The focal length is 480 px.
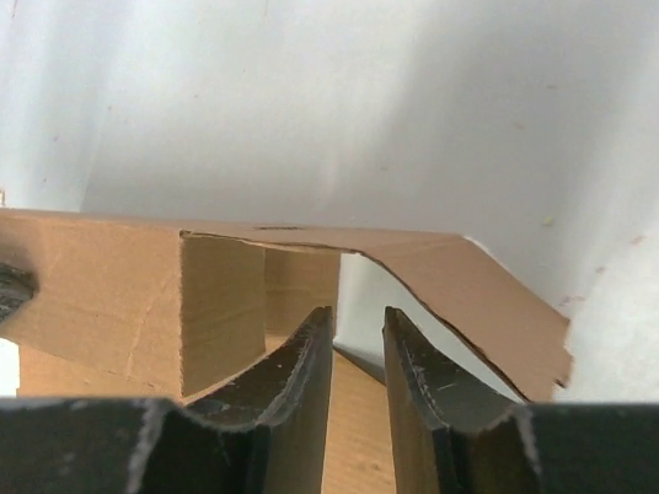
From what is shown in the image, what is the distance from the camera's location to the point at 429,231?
198 millimetres

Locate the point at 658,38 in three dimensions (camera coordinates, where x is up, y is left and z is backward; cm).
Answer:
(7.2, -11.3, -16.3)

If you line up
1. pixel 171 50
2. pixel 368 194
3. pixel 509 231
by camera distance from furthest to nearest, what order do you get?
pixel 171 50 → pixel 368 194 → pixel 509 231

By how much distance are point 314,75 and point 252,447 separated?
0.673 feet

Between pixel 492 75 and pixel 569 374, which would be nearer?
pixel 569 374

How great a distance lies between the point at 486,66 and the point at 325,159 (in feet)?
0.26

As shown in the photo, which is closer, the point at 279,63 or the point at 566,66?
the point at 566,66

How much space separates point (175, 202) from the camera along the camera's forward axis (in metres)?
0.27

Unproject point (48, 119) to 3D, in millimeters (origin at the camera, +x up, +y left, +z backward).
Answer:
(80, 177, -322)

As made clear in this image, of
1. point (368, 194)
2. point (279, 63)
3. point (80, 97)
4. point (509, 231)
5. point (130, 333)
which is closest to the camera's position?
point (130, 333)

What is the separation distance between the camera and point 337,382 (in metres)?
0.20

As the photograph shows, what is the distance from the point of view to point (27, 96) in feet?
1.09

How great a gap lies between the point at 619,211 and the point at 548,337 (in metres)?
0.05

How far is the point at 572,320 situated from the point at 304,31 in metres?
0.17

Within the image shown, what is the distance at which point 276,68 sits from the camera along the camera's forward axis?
23.9 cm

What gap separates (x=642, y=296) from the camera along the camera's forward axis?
0.16 m

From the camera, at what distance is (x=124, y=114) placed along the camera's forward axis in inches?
11.40

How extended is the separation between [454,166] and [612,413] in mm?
169

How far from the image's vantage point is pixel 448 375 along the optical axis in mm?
92

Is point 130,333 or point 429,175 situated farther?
point 429,175

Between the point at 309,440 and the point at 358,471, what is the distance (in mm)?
126

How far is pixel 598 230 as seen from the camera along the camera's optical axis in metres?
0.17

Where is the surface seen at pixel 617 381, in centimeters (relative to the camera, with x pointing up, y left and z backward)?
(-4.7, -10.0, -16.3)
